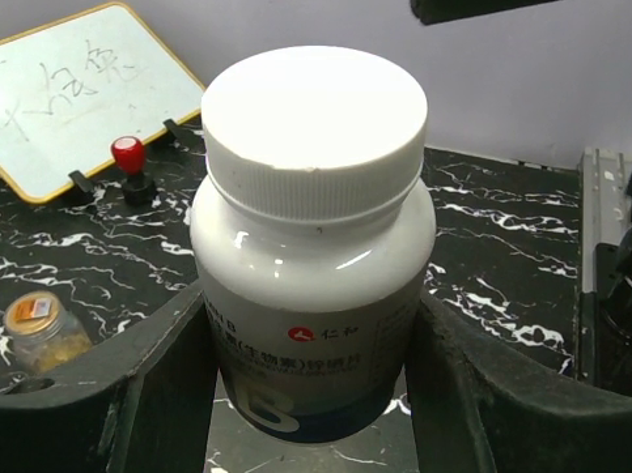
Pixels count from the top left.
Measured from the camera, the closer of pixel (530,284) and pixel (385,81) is pixel (385,81).
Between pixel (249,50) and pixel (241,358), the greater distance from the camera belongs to pixel (249,50).
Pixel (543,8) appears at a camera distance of 22.9 in.
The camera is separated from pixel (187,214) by 23.6 in.
